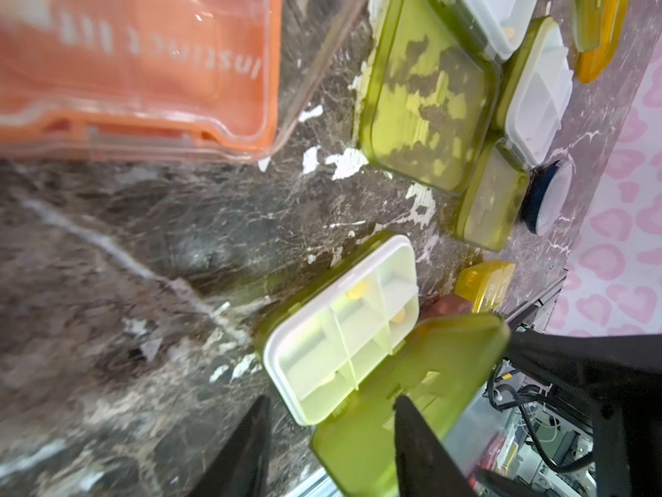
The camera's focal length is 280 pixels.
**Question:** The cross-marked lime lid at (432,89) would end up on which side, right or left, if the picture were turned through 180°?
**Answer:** Left.

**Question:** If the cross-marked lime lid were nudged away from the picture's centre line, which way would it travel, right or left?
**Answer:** Right.

